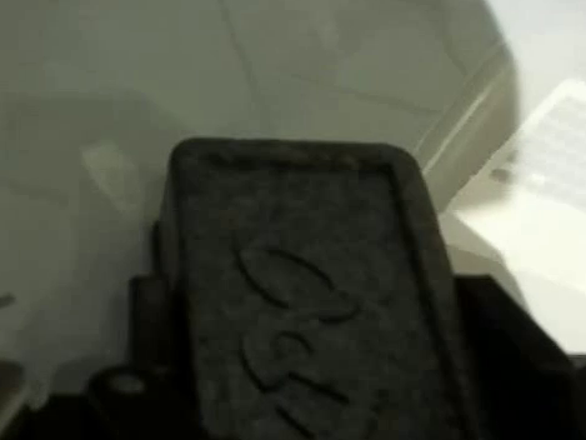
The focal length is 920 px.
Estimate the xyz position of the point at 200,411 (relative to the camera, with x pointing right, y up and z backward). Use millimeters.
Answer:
(-14, -28, -135)

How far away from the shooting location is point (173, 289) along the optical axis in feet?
0.499

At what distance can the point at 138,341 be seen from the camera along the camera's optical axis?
0.139m

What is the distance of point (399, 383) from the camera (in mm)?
146

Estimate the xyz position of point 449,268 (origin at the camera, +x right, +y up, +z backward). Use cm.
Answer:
(2.6, -0.8, -16.3)

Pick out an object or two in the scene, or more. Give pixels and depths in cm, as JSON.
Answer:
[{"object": "dark block", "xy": [321, 329], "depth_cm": 14.9}]

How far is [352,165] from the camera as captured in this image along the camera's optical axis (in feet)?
0.574

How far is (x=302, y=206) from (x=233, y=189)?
0.042 feet

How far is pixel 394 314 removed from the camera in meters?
0.154

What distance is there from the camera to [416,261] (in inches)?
6.36

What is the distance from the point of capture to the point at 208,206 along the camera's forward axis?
16.0 centimetres

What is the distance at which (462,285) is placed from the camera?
165 millimetres
